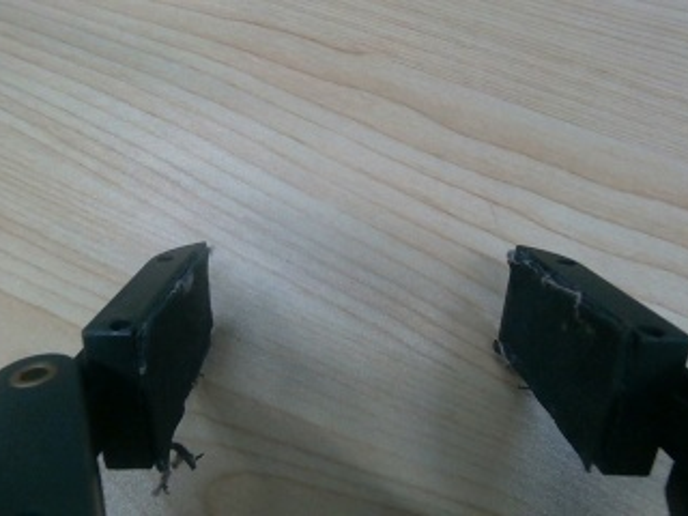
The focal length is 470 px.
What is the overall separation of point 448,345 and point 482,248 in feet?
0.091

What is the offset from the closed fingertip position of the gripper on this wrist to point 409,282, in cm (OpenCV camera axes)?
(1.5, -0.1, 0.1)

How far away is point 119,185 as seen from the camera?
0.122m

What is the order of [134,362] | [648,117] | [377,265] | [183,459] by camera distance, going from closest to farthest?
[134,362] → [183,459] → [377,265] → [648,117]

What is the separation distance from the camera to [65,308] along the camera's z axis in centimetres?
10.4

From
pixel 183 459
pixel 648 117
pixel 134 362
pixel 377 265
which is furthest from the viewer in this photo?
pixel 648 117

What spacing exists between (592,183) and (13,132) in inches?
6.47

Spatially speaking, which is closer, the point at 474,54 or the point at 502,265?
the point at 502,265

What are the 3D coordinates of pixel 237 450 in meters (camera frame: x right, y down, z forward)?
(-0.021, 0.039, 0.093)

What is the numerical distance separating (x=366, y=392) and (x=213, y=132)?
84mm

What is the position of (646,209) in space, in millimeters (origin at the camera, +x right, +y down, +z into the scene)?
(79, -13, 128)

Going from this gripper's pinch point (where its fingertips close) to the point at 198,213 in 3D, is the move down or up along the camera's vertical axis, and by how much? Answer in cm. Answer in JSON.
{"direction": "up", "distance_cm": 1.8}

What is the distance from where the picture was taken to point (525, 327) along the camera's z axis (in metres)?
0.086

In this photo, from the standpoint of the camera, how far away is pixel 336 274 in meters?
0.113

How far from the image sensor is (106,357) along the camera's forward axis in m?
0.060

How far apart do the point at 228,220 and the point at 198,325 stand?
0.042 metres

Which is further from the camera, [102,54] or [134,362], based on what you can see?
[102,54]

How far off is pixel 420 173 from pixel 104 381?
9.6cm

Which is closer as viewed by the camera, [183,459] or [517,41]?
[183,459]

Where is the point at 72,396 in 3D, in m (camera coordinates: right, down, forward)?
(-0.033, 0.017, 0.054)

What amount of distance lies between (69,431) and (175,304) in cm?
2.6

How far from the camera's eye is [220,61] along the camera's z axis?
0.148 metres

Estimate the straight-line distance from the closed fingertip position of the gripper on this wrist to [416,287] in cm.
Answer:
1.6

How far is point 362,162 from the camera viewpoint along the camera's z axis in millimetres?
131

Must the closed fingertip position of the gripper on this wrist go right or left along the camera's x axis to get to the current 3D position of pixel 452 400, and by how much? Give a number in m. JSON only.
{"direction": "right", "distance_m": 0.022}

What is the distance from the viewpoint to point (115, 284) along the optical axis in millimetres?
108

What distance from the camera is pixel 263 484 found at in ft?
0.295
